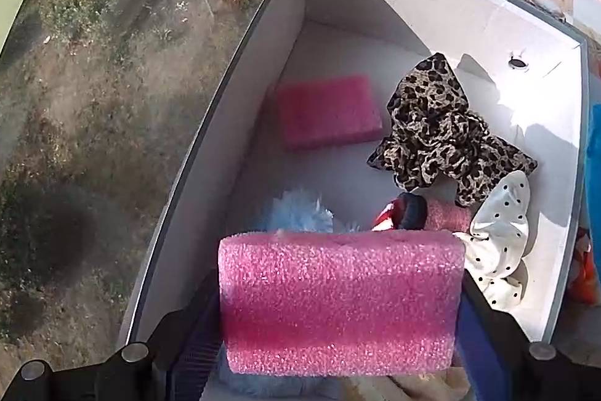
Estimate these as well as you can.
In standard image pixel coordinates, would the check x(the white polka-dot scrunchie at (504, 241)) < x(the flat pink foam block at (329, 111)) pass?
1. yes
2. no
Answer: 2
If the white polka-dot scrunchie at (504, 241) were moved slightly leftward in the frame, would it get farther from the flat pink foam block at (329, 111) in the image?
1. no
2. yes
Answer: 1
If a horizontal line sweeps down the photo from its top edge, which would it touch first, the pale blue fluffy ball or the leopard-print fabric scrunchie at (439, 136)?
1. the leopard-print fabric scrunchie
2. the pale blue fluffy ball
Answer: 1
Which would a lidar pulse from the camera bounce back from sooner: the pink foam sponge or the pale blue fluffy ball?
1. the pink foam sponge
2. the pale blue fluffy ball
Answer: 1
Viewing this photo on a small screen that starts at the top and scrolls down, which of the leopard-print fabric scrunchie at (439, 136) or the white polka-dot scrunchie at (504, 241) comes into view last?
1. the leopard-print fabric scrunchie
2. the white polka-dot scrunchie
Answer: 2
Moving straight at a fixed speed, which of the white polka-dot scrunchie at (504, 241) or the pink foam sponge would take the camera more seconds to touch?
1. the pink foam sponge
2. the white polka-dot scrunchie
Answer: 2
